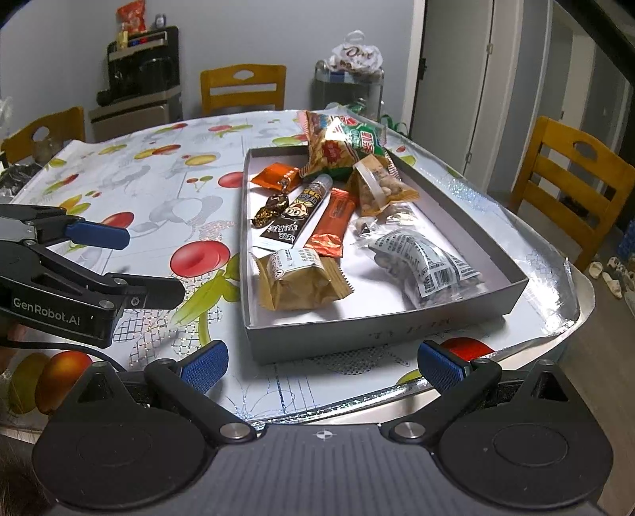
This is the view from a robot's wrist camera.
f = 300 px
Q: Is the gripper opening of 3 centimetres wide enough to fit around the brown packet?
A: No
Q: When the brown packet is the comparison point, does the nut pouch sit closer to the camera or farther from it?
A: Farther
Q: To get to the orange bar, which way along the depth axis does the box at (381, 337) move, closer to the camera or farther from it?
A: Farther
